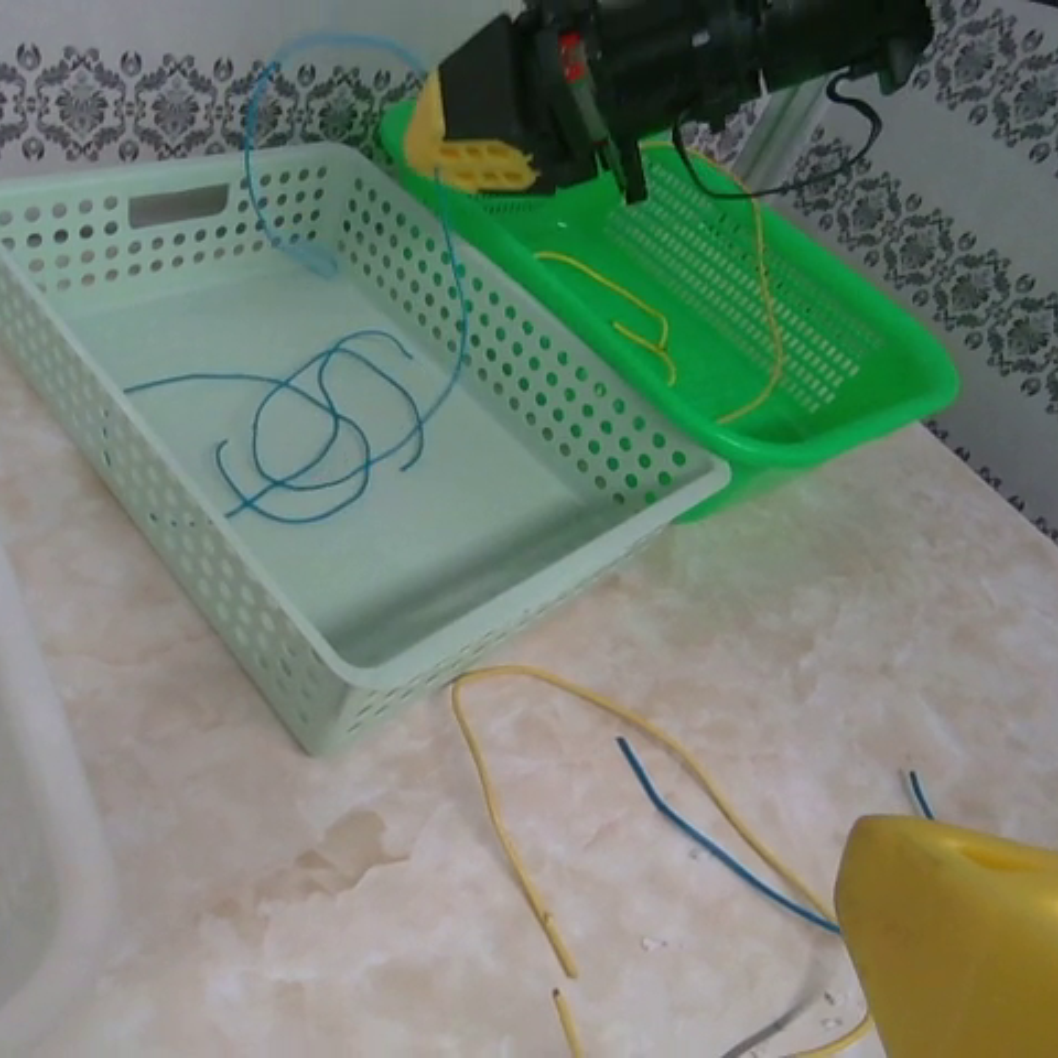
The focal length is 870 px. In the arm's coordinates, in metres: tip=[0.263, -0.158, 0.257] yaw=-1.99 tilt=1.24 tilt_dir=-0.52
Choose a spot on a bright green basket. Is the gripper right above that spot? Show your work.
Bright green basket: at (838, 441)
Going straight down, the gripper lands: below the image
Gap right in the image ≈ 0.275 m
Gap up in the image ≈ 0.313 m
Image right, in the arm's axes = (cos(yaw), sin(yaw)) = (cos(-1.99), sin(-1.99)) = (-0.407, -0.913)
Image up, in the arm's axes = (-sin(yaw), cos(yaw)) = (0.913, -0.407)
Move = gap right × image right + gap up × image up = 0.275 × (-0.407, -0.913) + 0.313 × (0.913, -0.407) = (0.174, -0.378) m
New position = tip + move = (0.263, -0.158) + (0.174, -0.378) = (0.437, -0.536) m
Length of the move = √(0.174² + (-0.378)²) = 0.416 m
Lined up (within 0.02 m)? 0.416 ≥ 0.02, so no
